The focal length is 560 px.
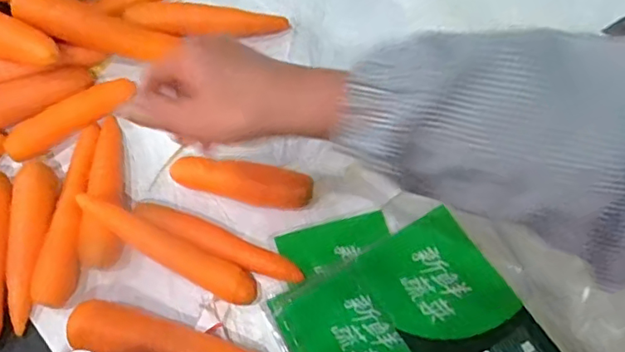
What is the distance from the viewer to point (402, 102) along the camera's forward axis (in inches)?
12.34

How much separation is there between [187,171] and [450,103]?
0.249m

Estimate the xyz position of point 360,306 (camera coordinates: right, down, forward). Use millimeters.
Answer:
(38, 110, 470)

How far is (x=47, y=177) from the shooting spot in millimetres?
457

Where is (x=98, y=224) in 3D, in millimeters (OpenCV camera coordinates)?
(-175, 39, 433)

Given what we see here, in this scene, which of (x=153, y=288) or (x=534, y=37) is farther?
(x=153, y=288)

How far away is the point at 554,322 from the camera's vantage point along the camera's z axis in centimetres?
48.3

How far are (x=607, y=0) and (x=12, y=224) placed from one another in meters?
0.628

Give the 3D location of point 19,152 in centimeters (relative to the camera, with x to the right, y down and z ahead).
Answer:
(-26.1, -2.1, 46.8)

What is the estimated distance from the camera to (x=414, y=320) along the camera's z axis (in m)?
0.476

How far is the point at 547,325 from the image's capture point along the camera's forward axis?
0.484 meters

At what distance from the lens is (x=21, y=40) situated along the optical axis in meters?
0.447

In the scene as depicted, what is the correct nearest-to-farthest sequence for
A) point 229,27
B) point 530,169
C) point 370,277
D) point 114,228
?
point 530,169 < point 114,228 < point 370,277 < point 229,27

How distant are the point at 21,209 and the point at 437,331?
36.1 cm

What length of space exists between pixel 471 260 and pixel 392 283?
6.9cm

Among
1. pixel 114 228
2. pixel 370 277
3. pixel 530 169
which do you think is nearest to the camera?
pixel 530 169

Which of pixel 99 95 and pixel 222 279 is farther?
pixel 99 95

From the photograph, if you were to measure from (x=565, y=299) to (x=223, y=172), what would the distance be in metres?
0.304

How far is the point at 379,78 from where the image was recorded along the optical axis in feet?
1.048

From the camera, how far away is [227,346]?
0.435 metres

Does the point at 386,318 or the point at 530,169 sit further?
the point at 386,318

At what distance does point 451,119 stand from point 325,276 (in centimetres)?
20.9

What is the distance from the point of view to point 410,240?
49.4 centimetres
